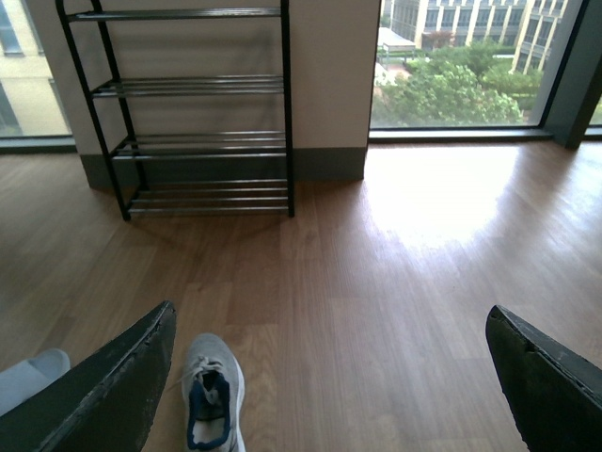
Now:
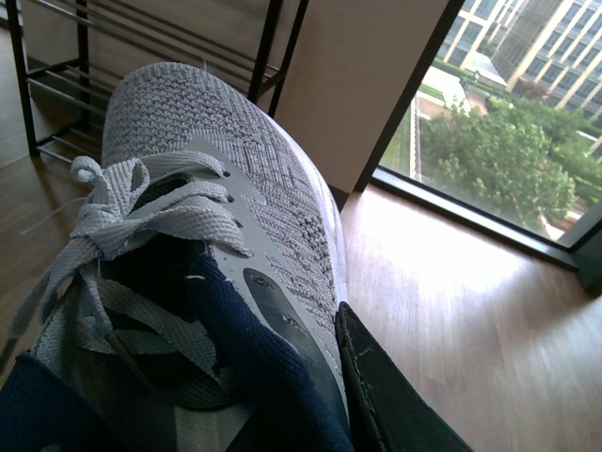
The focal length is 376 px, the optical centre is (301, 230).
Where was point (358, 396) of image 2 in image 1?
on the gripper
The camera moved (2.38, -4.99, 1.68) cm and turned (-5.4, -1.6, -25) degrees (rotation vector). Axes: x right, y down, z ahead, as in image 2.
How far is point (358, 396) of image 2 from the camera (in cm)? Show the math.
In image 1: it moves with the camera, so can't triangulate
Depth ≈ 6.7 cm
